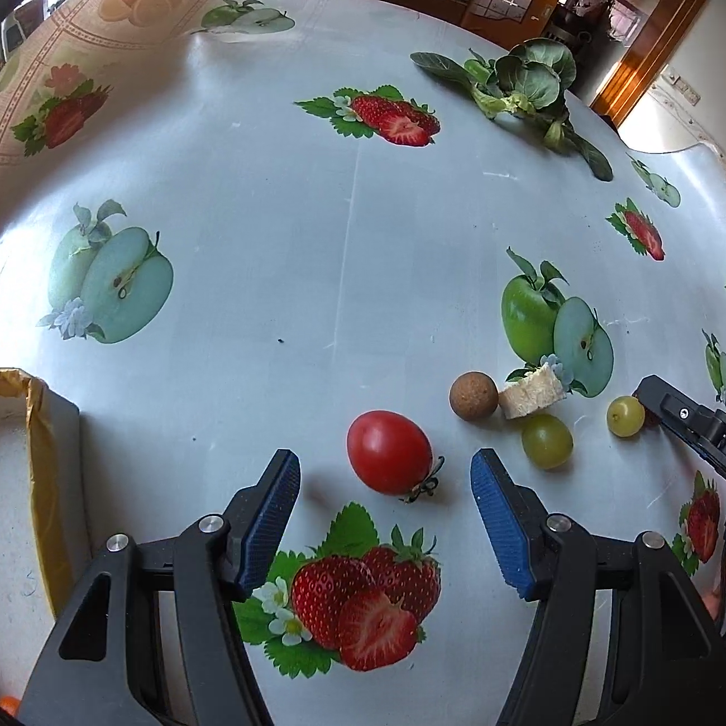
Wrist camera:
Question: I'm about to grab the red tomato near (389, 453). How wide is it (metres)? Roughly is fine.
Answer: 0.03m

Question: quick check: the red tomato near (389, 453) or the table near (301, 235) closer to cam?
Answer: the red tomato

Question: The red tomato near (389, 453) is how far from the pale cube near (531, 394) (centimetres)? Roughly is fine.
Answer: 7cm

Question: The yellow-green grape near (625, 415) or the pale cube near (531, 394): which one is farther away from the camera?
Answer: the yellow-green grape

